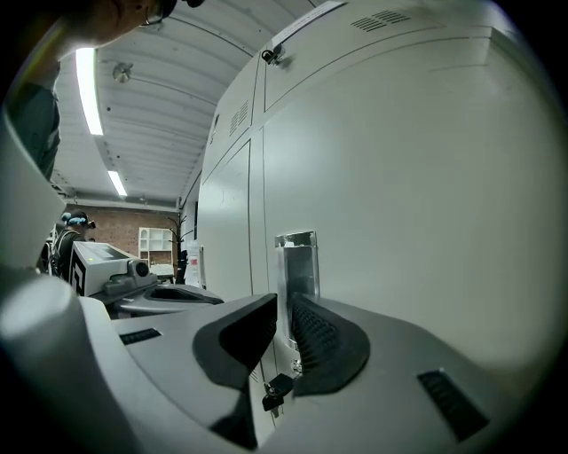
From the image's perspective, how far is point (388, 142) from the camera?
6.0cm

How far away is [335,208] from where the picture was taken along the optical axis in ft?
0.273

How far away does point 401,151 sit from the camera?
55 mm

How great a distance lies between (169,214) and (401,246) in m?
4.846

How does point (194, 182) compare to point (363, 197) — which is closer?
point (363, 197)

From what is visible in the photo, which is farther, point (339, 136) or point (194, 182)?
point (194, 182)

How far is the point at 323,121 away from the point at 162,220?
4.769 meters

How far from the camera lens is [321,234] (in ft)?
0.291

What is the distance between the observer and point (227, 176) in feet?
0.690

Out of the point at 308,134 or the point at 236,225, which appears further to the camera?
the point at 236,225

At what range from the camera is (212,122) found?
38.8 cm

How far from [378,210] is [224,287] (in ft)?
0.731

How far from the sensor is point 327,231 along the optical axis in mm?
86

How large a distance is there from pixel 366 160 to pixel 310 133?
5.7cm

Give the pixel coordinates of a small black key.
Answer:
(277,390)

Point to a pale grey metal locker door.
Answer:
(417,195)

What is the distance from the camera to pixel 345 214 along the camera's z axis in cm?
7.8

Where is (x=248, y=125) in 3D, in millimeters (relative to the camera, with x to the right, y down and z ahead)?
(-58, -163, 179)

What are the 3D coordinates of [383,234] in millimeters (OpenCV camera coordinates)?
(53, 3, 63)
